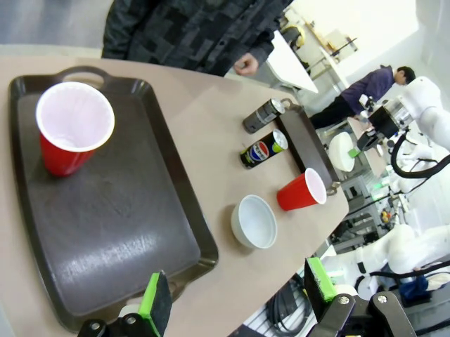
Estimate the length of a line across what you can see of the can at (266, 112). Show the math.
True size ~ 13.4 cm
Endpoints: (244, 128), (281, 103)
Size in pixels = sqrt((281 - 244)**2 + (128 - 103)**2) = 45 px
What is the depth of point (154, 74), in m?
0.547
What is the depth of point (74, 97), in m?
0.267
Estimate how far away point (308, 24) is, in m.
3.986
